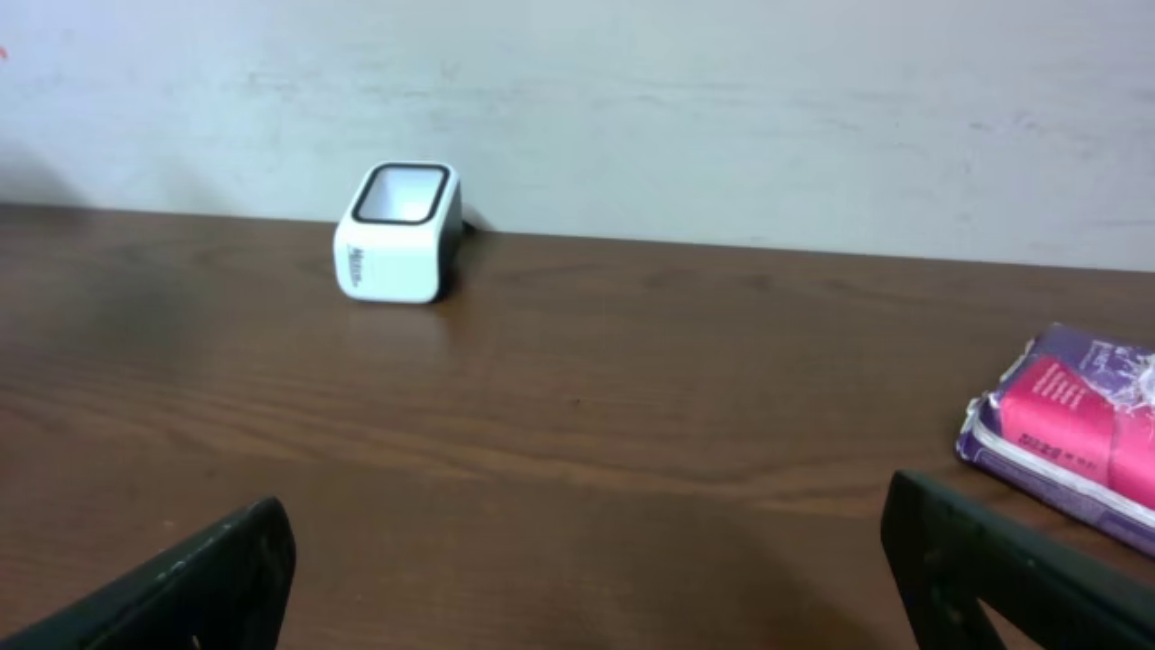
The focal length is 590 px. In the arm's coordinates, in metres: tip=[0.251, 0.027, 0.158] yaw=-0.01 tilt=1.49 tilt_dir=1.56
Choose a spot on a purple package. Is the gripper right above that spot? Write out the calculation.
Purple package: at (1060, 427)
Where the gripper would land: below the image
Offset right in the image ≈ 0.251 m
Offset up in the image ≈ 0.173 m
Image right, in the arm's axes = (cos(yaw), sin(yaw)) = (cos(-0.01), sin(-0.01)) = (1.000, -0.010)
Image up, in the arm's axes = (-sin(yaw), cos(yaw)) = (0.010, 1.000)
Move = offset right × image right + offset up × image up = 0.251 × (1.000, -0.010) + 0.173 × (0.010, 1.000) = (0.253, 0.170) m
Target = tip + move = (0.251, 0.027) + (0.253, 0.170) = (0.504, 0.197) m
Distance to move = √(0.253² + 0.170²) = 0.305 m
Lined up (within 0.02 m)? 0.305 ≥ 0.02, so no
